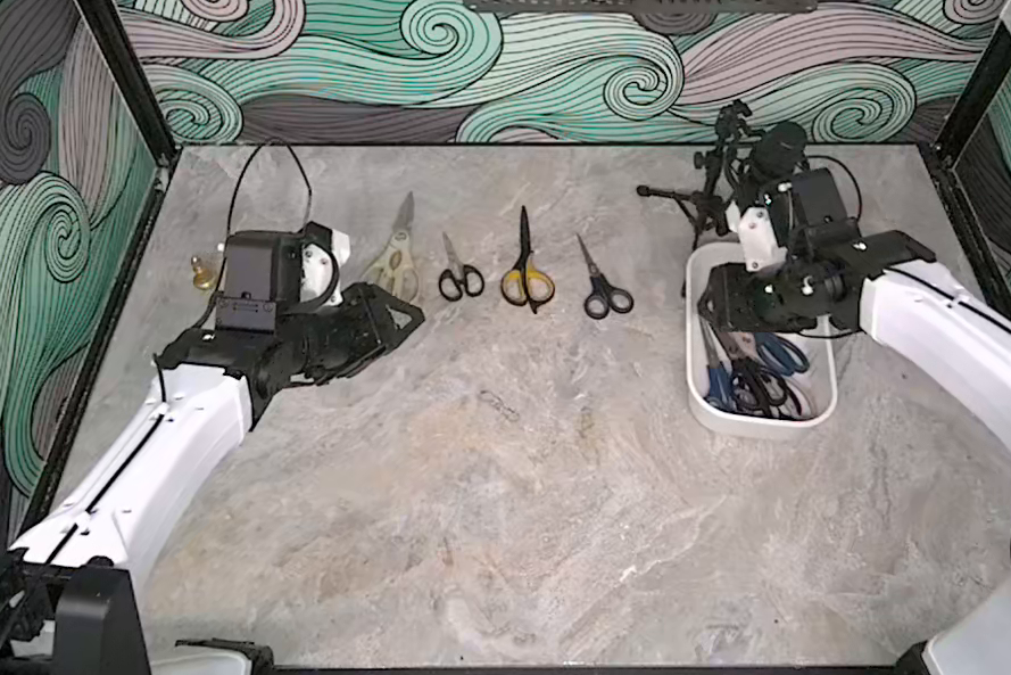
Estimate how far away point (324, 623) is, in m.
0.816
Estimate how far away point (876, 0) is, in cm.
108.8
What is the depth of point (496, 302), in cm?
106.1
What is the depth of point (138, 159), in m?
1.220
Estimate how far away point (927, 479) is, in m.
0.910
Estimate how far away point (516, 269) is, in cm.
108.4
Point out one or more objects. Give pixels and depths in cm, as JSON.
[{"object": "yellow black handled scissors", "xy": [525, 280], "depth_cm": 107.3}, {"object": "small black scissors", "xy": [457, 281], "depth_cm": 108.2}]
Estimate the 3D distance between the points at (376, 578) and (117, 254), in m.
0.609
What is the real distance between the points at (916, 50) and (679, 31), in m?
0.337
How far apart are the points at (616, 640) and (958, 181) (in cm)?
87.2
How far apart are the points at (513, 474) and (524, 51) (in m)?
0.566
